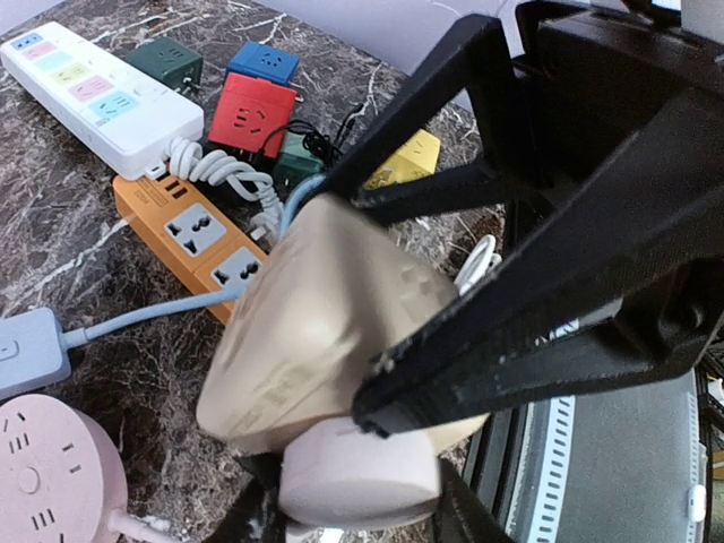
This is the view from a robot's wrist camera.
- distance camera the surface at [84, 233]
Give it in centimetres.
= 24.8
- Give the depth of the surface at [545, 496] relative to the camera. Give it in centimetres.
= 28.5
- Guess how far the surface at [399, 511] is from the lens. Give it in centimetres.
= 7.7
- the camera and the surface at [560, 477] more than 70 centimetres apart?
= No.
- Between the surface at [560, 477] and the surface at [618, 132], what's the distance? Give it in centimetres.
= 34.8
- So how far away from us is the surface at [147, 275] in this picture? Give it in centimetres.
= 25.6
